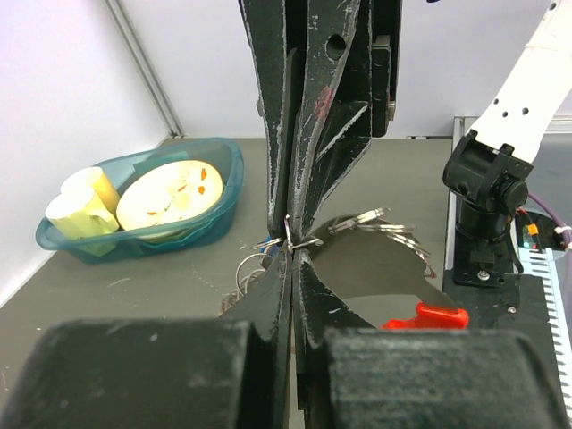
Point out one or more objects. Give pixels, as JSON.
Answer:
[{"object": "silver blade", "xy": [386, 226]}]

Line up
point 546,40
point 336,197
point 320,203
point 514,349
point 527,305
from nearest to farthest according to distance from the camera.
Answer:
point 514,349 < point 320,203 < point 546,40 < point 527,305 < point 336,197

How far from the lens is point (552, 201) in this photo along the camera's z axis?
51.4 cm

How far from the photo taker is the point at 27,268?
2.169ft

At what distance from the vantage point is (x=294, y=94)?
146mm

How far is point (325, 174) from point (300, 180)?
0.031m

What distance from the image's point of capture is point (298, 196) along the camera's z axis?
0.143 meters

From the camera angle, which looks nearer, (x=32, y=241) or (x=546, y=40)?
(x=546, y=40)

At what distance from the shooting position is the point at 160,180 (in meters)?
0.697

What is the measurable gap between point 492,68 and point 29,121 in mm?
870

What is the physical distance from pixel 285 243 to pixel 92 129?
792 millimetres

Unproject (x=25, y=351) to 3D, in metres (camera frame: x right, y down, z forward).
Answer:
(-0.405, 0.209, 0.527)

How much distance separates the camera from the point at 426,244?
511mm

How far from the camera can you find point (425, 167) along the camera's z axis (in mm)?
634

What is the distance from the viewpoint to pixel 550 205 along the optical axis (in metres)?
0.510

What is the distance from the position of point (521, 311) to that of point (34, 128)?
85.0cm

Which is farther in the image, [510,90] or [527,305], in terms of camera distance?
[527,305]

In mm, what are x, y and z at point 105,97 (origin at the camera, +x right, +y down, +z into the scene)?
(-425, -270, 797)
